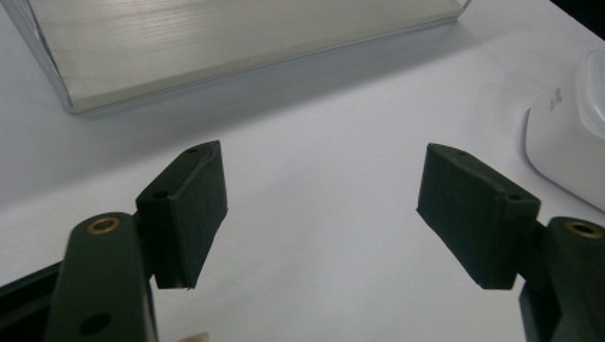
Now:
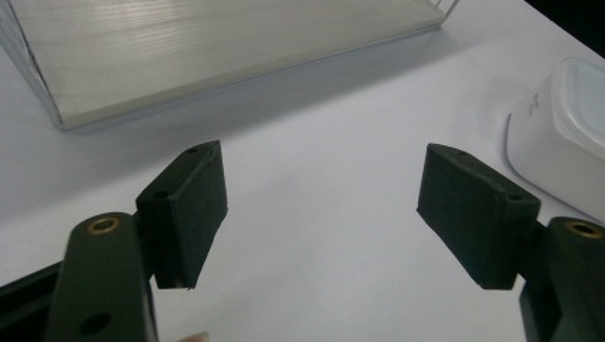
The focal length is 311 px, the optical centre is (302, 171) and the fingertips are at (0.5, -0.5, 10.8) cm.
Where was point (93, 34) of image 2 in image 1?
[104, 17]
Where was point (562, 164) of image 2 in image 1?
[586, 161]
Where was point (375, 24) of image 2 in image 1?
[391, 15]
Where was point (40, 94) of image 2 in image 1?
[50, 76]
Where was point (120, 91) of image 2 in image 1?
[130, 76]
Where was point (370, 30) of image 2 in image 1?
[385, 21]
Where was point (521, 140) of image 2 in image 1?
[541, 136]
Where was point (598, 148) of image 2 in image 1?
out of view
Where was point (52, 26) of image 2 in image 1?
[62, 7]
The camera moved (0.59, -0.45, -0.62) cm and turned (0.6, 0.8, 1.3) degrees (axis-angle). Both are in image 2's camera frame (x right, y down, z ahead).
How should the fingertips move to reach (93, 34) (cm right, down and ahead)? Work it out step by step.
In image 1: (104, 17)
Lens distortion: small
Without the rotation = (104, 17) rotated by (-0.6, -0.8, -1.3) degrees = (95, 24)
Disparity in y = 24 - 34 = -10 px
Pixels from centre = 24 - 171 = -147 px
Depth = (focal length · move down - pixels from centre · move ahead) / disparity = (311 · (-0.45) - (-147) · (-0.62)) / (-10) = (-139.95 - 91.14) / (-10) = -231.09 / (-10) = 23.1 cm
Right of the camera ≈ -15.7 cm
Down from the camera ≈ -10.3 cm
From the fingertips = (right, down, depth) - fingertips = (-15.7, -10.3, 23.1) - (0.5, -0.5, 10.8) = (-16.2, -9.8, 12.3) cm
Between the fingers? no
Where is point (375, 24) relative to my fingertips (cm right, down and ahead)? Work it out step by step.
In image 1: (391, 15)
Lens distortion: small
Without the rotation = (391, 15) rotated by (-0.6, -0.8, -1.3) degrees = (382, 18)
Disparity in x = 382 - 375 = 7 px, too small to triangulate
Depth ≈ 32.1 cm
Right of the camera = (x - centre x) · depth / focal length = (375 - 302) · 32.1 / 311 = 7.5 cm
Down from the camera = (y - centre y) · depth / focal length = (24 - 171) · 32.1 / 311 = -15.2 cm
From the fingertips = (right, down, depth) - fingertips = (7.5, -15.2, 32.1) - (0.5, -0.5, 10.8) = (7.0, -14.7, 21.3) cm
Between the fingers? no
